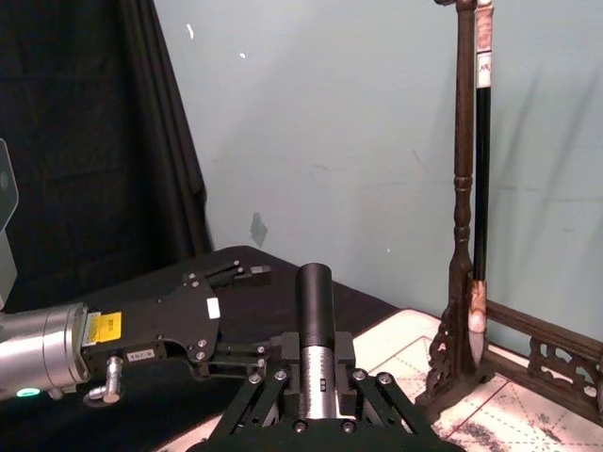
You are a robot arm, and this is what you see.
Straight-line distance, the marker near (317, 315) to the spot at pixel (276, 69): 0.507 m.
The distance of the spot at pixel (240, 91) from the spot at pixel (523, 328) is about 0.583 m.
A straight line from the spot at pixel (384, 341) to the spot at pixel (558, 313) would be 0.175 m long.
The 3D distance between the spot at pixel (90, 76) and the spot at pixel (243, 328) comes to 0.646 m.
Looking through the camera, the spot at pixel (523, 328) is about 0.267 m away.
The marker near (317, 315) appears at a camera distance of 0.162 m.
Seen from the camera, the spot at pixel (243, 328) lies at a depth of 0.502 m.
